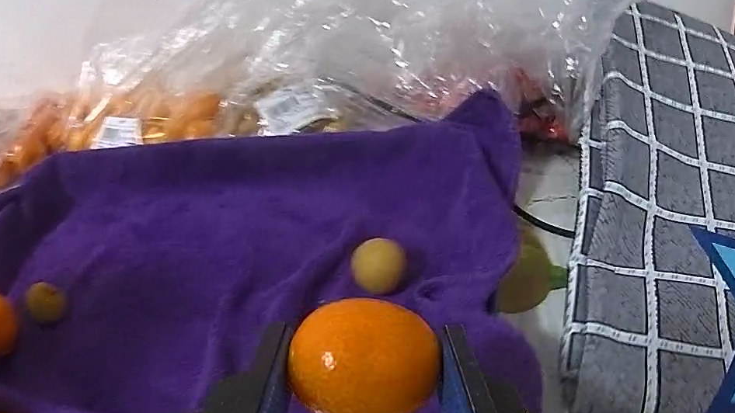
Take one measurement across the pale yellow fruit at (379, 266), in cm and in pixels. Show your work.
Actual span ≈ 2.7 cm
Opposite edges: (350, 266), (405, 266)
Span in pixels = 405 - 350 = 55 px
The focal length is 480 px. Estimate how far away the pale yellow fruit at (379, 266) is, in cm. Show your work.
Depth = focal length · actual span / span in pixels = 480 · 2.7 / 55 = 23.6 cm
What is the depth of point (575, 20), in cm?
24.7
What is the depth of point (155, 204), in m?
0.32
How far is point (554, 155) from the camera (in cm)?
32.9
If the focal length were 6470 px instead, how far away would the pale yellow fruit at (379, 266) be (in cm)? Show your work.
Depth = focal length · actual span / span in pixels = 6470 · 2.7 / 55 = 317.6 cm
